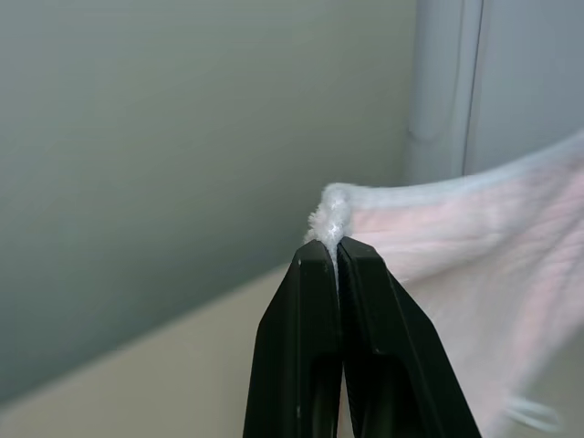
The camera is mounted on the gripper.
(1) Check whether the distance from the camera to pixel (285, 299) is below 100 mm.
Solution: Yes
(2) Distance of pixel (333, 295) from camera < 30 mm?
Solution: No
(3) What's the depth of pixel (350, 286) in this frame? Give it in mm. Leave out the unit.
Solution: 73
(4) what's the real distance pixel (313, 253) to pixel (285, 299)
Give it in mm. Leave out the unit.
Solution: 15
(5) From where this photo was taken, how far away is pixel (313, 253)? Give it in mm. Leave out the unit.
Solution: 82
